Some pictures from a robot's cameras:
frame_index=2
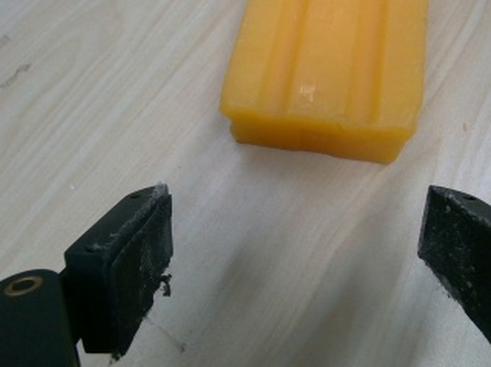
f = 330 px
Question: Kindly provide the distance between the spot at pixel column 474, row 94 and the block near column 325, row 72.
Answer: 2.9 inches

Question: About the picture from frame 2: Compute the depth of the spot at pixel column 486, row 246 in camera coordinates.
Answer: 2.7 inches

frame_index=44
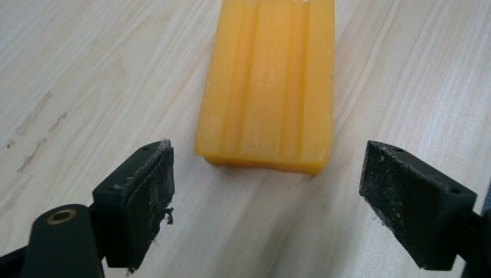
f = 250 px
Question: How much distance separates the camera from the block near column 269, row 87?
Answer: 5.4 inches

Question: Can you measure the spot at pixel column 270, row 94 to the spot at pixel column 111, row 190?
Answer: 3.7 inches

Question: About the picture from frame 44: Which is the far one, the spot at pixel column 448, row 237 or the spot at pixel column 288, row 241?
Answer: the spot at pixel column 288, row 241

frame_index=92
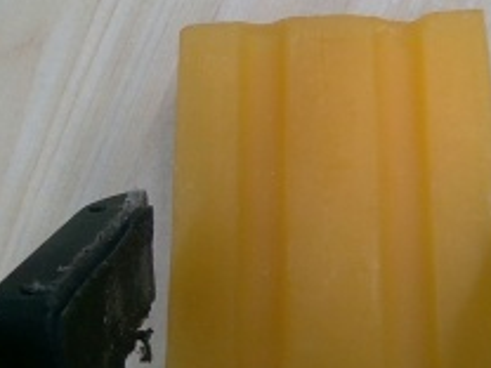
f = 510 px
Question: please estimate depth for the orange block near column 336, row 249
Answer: 4.1 inches

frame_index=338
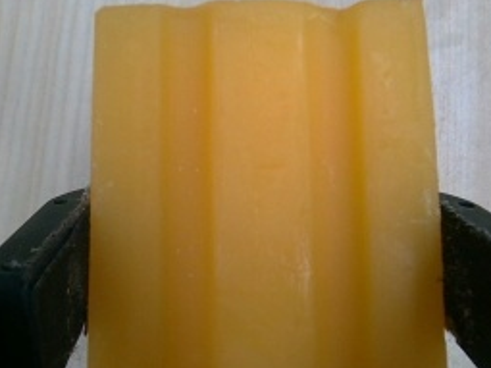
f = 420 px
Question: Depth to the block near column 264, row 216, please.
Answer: 2.8 inches

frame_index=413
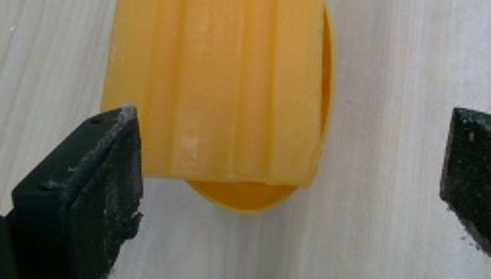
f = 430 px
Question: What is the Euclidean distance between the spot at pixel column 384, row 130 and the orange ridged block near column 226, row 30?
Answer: 4.3 inches

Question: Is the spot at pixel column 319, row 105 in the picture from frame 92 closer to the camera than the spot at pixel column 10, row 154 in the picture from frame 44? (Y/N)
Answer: Y

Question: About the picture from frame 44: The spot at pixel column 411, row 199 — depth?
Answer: 2.9 inches

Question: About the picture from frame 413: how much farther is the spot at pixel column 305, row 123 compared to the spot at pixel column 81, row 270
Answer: 2.3 inches

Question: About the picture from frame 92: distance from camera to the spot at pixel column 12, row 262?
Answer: 6.1 inches

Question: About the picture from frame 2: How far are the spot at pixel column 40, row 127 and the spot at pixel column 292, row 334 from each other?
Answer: 6.0 inches

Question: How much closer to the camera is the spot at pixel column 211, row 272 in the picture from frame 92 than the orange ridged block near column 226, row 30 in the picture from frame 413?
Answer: 1.0 inches

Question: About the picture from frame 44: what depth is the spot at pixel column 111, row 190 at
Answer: 2.5 inches

